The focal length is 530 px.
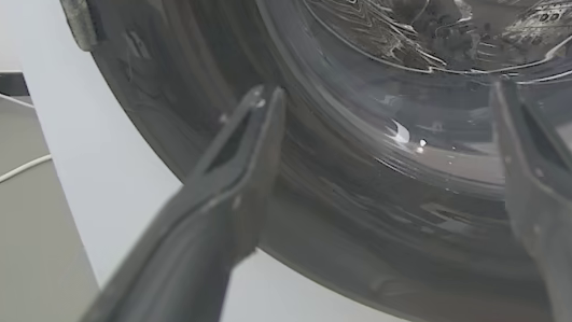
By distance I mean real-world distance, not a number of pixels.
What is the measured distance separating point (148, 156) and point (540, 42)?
30.2 centimetres

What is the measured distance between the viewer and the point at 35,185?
928 mm

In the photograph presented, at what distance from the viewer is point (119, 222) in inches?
18.11

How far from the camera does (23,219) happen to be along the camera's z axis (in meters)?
0.872

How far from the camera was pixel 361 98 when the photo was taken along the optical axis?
1.267 ft

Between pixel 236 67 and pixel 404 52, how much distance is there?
0.423 feet

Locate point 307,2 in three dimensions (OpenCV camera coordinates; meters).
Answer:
(0.013, -0.107, 0.355)

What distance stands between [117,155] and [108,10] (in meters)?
0.136

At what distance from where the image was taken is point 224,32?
33.0cm

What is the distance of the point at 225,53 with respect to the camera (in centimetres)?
33.6

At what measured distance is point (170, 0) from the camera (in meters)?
0.310

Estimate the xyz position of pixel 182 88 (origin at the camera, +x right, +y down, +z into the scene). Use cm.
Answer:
(-6.2, -4.5, 34.0)

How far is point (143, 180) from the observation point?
0.428 meters

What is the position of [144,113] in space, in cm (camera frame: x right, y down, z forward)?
(-8.5, -3.0, 34.8)

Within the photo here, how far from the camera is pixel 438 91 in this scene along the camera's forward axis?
392 millimetres
